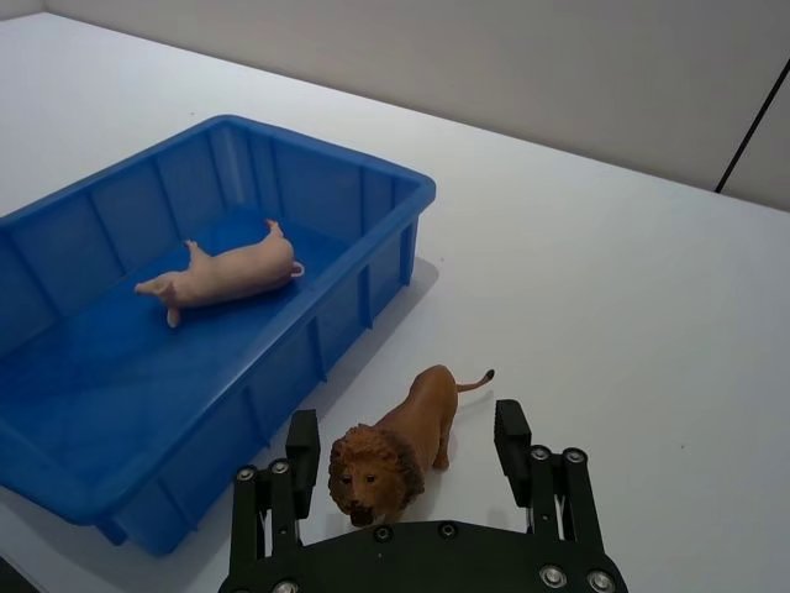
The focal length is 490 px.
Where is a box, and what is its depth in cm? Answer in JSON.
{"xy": [407, 190], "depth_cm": 29.2}
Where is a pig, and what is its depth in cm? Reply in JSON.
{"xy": [236, 273], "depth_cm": 28.2}
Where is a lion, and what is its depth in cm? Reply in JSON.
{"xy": [395, 449], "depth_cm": 16.5}
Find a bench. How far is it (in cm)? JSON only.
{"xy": [617, 284], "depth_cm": 33.4}
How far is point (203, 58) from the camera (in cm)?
58.9
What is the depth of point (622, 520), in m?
0.22
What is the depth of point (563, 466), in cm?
14.8
